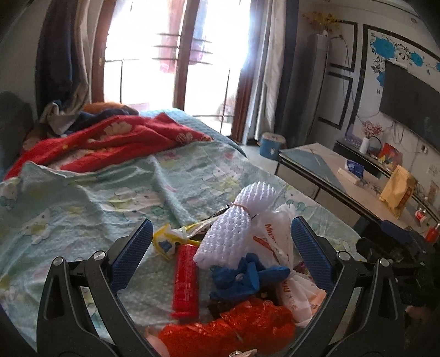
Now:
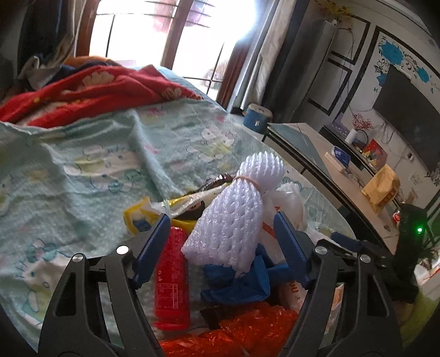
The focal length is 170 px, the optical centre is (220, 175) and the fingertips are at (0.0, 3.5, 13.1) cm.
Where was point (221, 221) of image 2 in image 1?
[217, 236]
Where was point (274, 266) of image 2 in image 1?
[265, 269]
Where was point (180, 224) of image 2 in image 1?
[194, 242]
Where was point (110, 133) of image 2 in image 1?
[135, 177]
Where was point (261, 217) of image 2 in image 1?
[250, 232]
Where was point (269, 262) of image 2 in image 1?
[261, 266]
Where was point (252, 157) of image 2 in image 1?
[246, 188]
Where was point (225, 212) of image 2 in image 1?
[220, 228]
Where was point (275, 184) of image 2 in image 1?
[264, 206]
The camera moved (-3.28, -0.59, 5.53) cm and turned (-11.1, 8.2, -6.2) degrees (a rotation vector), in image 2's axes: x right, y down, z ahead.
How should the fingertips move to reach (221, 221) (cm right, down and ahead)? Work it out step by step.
In image 1: (217, 236)
Lens distortion: small
With the camera's turn undone = (217, 236) rotated by (11.1, -8.2, 6.2) degrees = (188, 200)
Parallax in x = 188 - 221 = -33 px
Pixels from centre = 188 - 220 = -32 px
Depth = (focal length * move right - pixels from centre * move ahead) / parallax = (170 * (-3.28) - (-32) * 5.53) / (-33) = (-557.6 - (-176.96)) / (-33) = -380.64 / (-33) = 11.5 cm
Right of the camera = (x - centre x) * depth / focal length = (221 - 220) * 11.5 / 170 = 0.1 cm
Down from the camera = (y - centre y) * depth / focal length = (221 - 175) * 11.5 / 170 = 3.1 cm
From the fingertips = (right, down, depth) - fingertips = (0.1, 3.1, 11.5) - (0.0, 3.5, 13.1) = (0.1, -0.4, -1.6) cm
Would closing now pinch that exact spot? yes
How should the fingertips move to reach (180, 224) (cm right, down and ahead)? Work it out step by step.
In image 1: (194, 242)
Lens distortion: too large to triangulate
Estimated depth ~ 15.6 cm
Right of the camera ~ -3.8 cm
Down from the camera ~ 4.8 cm
From the fingertips = (right, down, depth) - fingertips = (-3.8, 4.8, 15.6) - (0.0, 3.5, 13.1) = (-3.8, 1.3, 2.5) cm
Would closing now pinch that exact spot? no
